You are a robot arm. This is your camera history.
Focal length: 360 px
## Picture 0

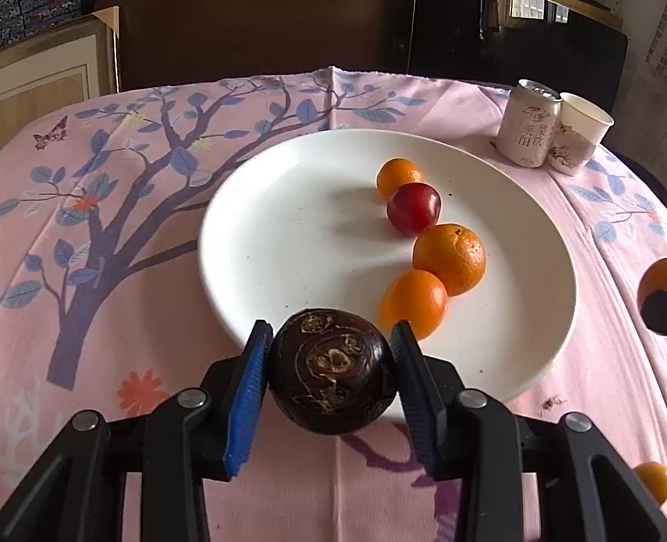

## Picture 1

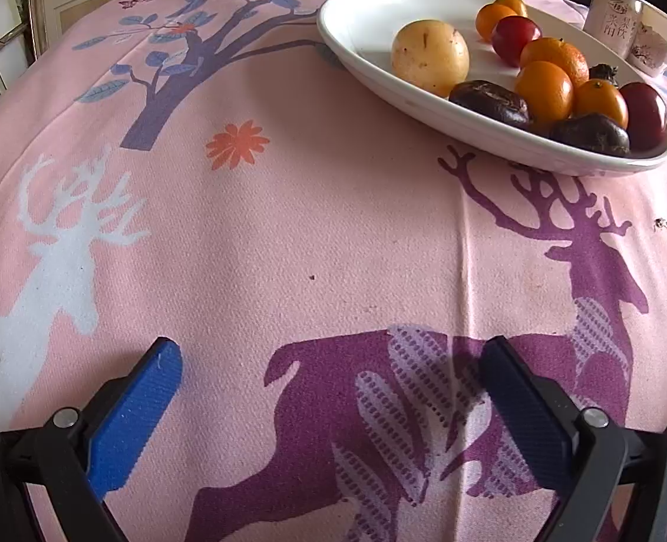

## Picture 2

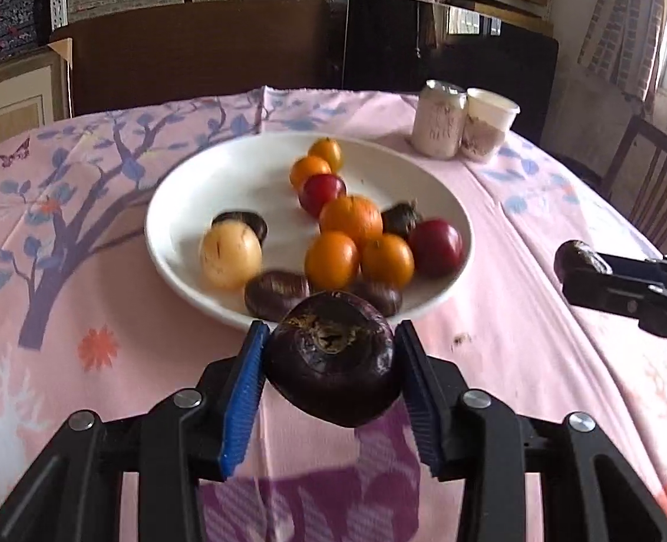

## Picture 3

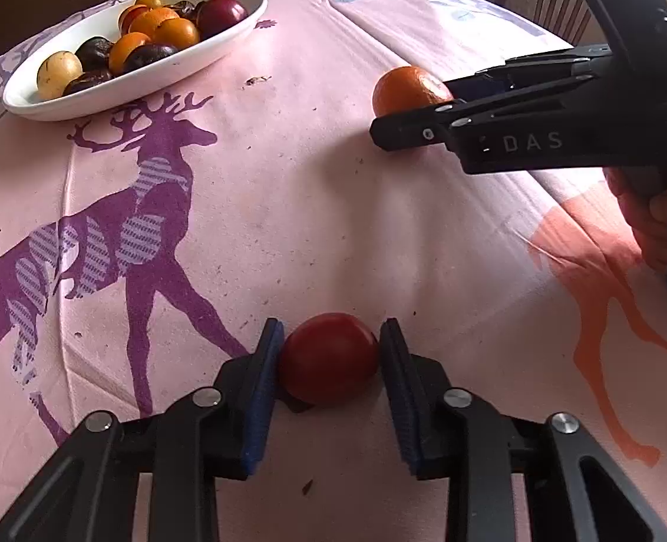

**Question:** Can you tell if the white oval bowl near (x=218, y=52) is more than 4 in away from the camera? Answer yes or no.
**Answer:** yes

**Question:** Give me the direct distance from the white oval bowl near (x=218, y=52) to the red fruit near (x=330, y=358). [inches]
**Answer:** 8.7

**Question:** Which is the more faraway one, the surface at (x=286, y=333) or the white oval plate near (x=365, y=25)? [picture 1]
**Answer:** white oval plate near (x=365, y=25)

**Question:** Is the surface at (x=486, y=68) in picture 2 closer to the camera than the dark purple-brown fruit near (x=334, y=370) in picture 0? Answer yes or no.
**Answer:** no

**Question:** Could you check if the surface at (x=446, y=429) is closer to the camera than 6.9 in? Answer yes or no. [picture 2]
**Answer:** yes

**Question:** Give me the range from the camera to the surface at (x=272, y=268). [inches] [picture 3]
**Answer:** 5.8

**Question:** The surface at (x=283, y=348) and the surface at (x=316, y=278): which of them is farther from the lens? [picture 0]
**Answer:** surface at (x=316, y=278)

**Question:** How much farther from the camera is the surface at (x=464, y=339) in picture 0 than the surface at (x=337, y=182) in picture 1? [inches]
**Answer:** 2.3

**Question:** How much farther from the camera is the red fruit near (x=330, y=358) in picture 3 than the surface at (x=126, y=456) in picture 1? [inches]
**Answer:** 1.3

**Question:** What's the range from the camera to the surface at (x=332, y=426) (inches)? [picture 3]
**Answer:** 4.4

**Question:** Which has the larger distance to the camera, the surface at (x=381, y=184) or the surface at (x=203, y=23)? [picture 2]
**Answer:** surface at (x=203, y=23)

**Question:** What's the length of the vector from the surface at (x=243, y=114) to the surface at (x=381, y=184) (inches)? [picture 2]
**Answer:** 9.3

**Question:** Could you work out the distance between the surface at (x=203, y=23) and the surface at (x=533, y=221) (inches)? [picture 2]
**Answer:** 40.6

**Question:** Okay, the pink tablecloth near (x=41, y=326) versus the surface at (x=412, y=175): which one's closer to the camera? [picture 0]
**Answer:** pink tablecloth near (x=41, y=326)

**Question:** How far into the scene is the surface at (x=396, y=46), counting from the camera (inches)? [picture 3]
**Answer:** 10.1

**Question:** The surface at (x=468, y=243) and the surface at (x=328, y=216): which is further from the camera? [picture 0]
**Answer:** surface at (x=328, y=216)

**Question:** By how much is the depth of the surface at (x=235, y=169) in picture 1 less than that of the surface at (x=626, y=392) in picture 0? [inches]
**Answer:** 1.2

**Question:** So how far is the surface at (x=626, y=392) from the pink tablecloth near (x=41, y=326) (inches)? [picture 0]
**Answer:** 16.3

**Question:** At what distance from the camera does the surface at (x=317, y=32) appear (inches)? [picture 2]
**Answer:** 37.9

